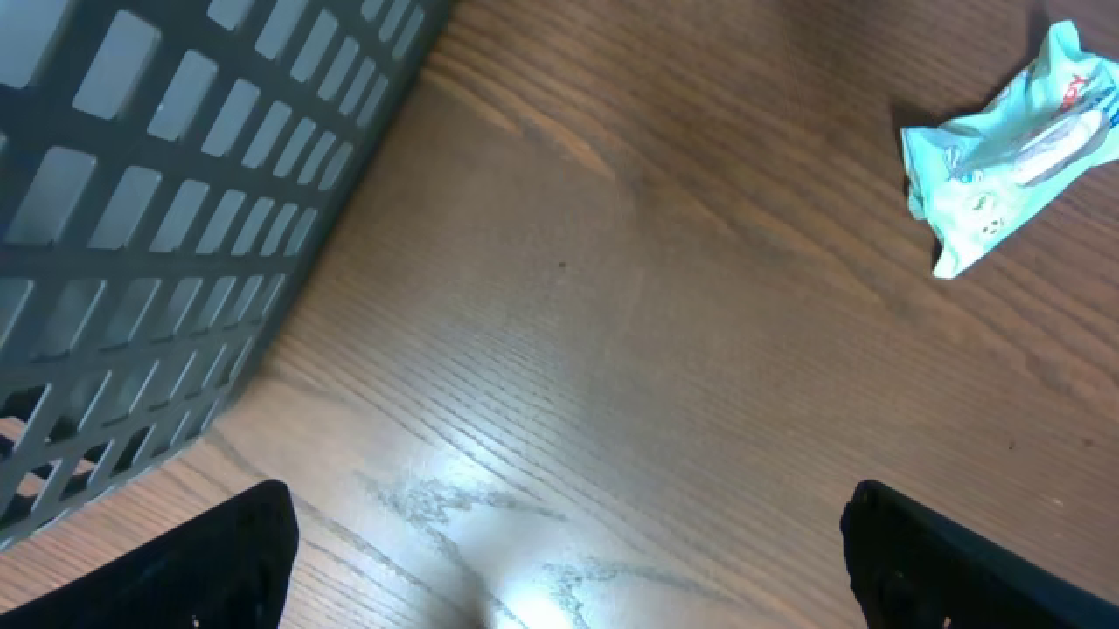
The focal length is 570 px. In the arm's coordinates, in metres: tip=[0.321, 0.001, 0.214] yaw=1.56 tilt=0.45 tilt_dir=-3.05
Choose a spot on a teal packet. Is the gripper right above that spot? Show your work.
Teal packet: at (992, 165)
Going straight down, the gripper lands at: (579, 374)
Gap right in the picture ≈ 0.194 m
Gap up in the picture ≈ 0.106 m
Picture right, in the arm's axes = (cos(yaw), sin(yaw)) = (cos(1.56), sin(1.56)) = (0.011, 1.000)
Picture up, in the arm's axes = (-sin(yaw), cos(yaw)) = (-1.000, 0.011)
Move = gap right * picture right + gap up * picture up = 0.194 * (0.011, 1.000) + 0.106 * (-1.000, 0.011) = (-0.104, 0.195) m
New position = tip + move = (0.321, 0.001) + (-0.104, 0.195) = (0.217, 0.196) m
Length of the move = sqrt((-0.104)^2 + 0.195^2) = 0.221 m
Lined up (within 0.02 m)? 0.221 >= 0.02, so no
